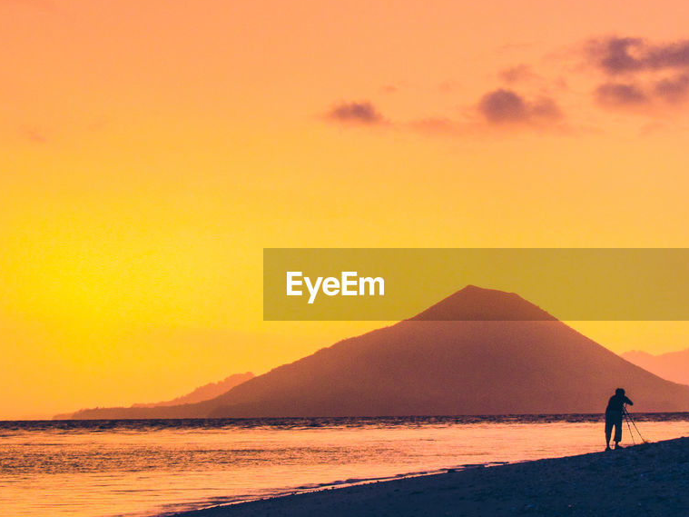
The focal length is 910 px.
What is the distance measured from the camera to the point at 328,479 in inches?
1464

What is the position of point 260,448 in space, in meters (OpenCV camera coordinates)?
(-6.21, 14.27, 69.12)

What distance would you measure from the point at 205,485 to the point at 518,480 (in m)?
17.2

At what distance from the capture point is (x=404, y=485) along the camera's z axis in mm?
26239

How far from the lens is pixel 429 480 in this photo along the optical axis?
2688cm

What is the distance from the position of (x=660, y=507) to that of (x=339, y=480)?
67.2 ft

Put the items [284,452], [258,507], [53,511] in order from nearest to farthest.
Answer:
[258,507] → [53,511] → [284,452]

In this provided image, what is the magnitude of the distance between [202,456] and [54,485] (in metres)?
19.5

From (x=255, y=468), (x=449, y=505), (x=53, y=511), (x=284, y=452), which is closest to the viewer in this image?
(x=449, y=505)

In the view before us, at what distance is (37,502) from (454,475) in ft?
49.0

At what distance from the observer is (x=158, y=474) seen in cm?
4401

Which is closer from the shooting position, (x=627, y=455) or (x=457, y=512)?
(x=457, y=512)

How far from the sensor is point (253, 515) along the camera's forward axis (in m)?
23.1

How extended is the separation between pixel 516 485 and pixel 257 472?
22.7m

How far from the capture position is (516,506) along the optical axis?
763 inches

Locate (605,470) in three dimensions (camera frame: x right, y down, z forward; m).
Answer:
(6.80, 5.52, 23.09)

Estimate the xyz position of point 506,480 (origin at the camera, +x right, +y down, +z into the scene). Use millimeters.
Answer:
(4260, 5858, 23659)

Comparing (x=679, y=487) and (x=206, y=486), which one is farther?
(x=206, y=486)

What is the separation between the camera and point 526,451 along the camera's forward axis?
2011 inches

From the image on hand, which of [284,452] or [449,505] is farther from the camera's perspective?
[284,452]

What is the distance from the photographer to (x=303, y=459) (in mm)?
52584

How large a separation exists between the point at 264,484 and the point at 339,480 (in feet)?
9.55

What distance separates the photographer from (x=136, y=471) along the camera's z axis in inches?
1867
